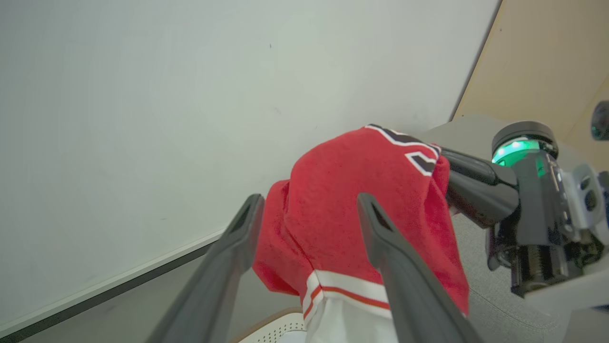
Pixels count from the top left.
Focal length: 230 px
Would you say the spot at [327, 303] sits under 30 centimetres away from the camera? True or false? True.
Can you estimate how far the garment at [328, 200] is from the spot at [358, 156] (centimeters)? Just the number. 3.7
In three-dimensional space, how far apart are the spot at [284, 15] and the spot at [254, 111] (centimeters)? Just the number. 24.8
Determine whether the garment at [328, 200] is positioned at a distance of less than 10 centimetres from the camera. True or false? False.
